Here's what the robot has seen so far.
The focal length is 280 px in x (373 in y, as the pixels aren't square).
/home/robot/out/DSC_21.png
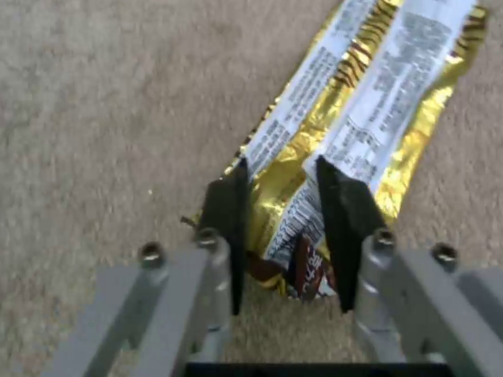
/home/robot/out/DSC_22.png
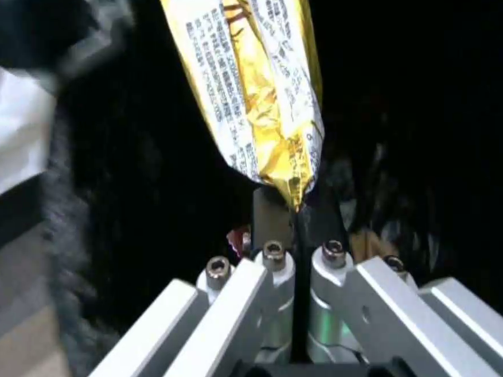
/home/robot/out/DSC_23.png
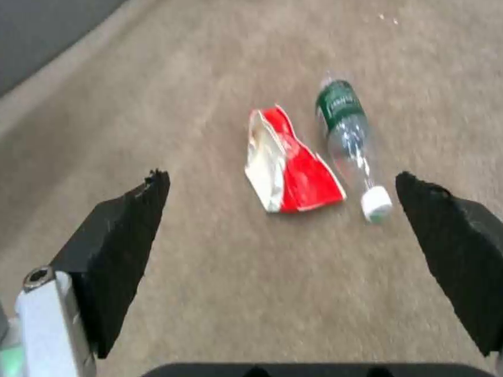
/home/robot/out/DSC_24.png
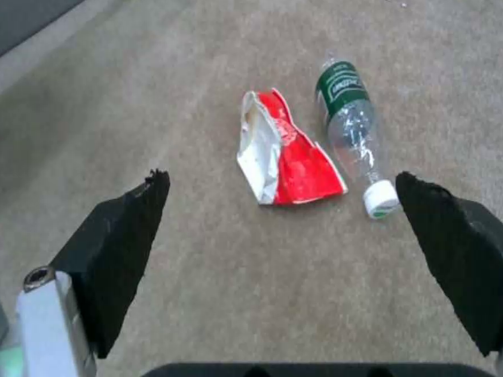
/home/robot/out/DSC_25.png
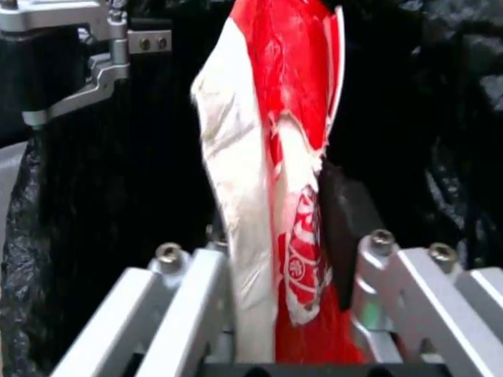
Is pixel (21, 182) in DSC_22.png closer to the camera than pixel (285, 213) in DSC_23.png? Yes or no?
No

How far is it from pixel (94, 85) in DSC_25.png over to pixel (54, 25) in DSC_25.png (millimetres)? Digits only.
29

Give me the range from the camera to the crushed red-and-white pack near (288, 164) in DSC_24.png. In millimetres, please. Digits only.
305

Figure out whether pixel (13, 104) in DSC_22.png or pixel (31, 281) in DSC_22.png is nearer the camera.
pixel (13, 104) in DSC_22.png

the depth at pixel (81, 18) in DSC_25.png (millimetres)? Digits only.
143

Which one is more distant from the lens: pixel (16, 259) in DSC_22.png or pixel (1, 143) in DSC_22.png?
pixel (16, 259) in DSC_22.png

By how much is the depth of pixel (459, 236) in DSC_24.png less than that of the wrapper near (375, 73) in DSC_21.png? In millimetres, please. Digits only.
55

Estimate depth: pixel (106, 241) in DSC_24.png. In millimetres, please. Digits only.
83

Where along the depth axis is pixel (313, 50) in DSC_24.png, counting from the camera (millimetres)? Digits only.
460

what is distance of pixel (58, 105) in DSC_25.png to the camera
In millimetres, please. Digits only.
145

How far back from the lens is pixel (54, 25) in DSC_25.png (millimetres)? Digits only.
132

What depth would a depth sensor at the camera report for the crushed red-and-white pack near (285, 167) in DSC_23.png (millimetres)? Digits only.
332

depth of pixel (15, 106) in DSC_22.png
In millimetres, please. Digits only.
393

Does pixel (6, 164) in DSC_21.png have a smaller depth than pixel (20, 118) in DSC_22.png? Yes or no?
Yes

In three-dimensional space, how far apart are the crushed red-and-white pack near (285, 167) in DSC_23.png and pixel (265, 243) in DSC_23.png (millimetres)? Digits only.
73

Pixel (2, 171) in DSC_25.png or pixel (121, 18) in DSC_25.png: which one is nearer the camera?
pixel (121, 18) in DSC_25.png

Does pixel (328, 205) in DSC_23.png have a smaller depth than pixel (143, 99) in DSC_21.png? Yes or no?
No

